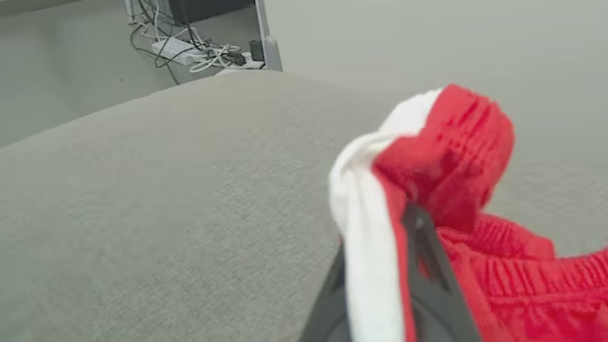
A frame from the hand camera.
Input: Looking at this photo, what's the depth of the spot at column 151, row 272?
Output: The spot at column 151, row 272 sits 29.1 cm from the camera.
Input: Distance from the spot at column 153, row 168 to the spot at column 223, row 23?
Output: The spot at column 223, row 23 and the spot at column 153, row 168 are 200.6 cm apart.
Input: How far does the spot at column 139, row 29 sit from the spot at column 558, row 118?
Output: In the real scene, the spot at column 558, row 118 and the spot at column 139, row 29 are separated by 186.3 cm, point to point.
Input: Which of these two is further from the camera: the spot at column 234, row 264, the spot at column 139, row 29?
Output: Comparing the spot at column 234, row 264 with the spot at column 139, row 29, the object at greater depth is the spot at column 139, row 29.
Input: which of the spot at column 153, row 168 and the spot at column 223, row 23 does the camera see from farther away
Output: Of the spot at column 153, row 168 and the spot at column 223, row 23, the one farther from the camera is the spot at column 223, row 23.
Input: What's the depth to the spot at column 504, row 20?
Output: From the viewpoint of this photo, the spot at column 504, row 20 is 63.6 cm away.
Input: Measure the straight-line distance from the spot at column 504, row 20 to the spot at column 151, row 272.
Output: The direct distance between the spot at column 504, row 20 and the spot at column 151, row 272 works out to 57.2 cm.
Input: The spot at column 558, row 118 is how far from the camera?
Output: The camera's distance to the spot at column 558, row 118 comes out to 62.2 cm.
